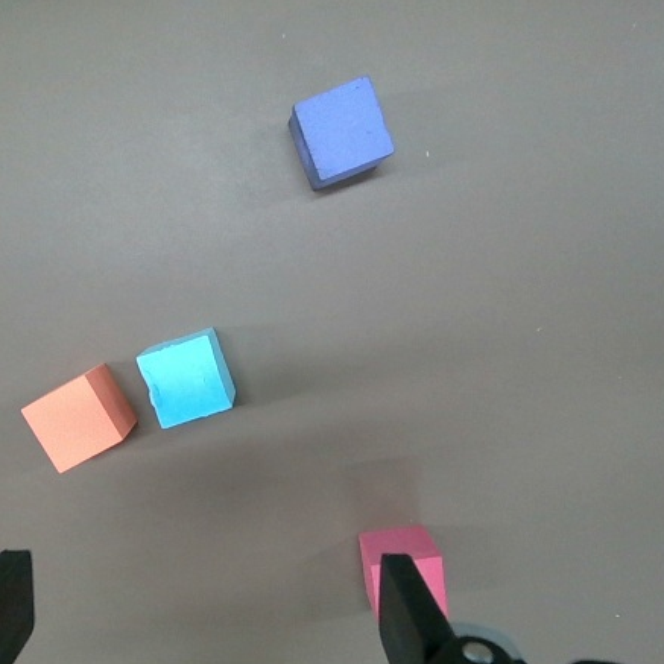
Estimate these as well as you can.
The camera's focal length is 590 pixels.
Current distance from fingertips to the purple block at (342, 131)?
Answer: The purple block at (342, 131) is 35.0 centimeters away.
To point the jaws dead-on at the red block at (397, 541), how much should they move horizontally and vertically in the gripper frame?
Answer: Shift 14.0 centimeters right and 13.9 centimeters down.
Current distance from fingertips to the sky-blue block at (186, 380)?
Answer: The sky-blue block at (186, 380) is 29.1 centimeters away.
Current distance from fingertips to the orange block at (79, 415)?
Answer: The orange block at (79, 415) is 31.7 centimeters away.
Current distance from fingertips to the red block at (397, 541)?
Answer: The red block at (397, 541) is 38.7 centimeters away.
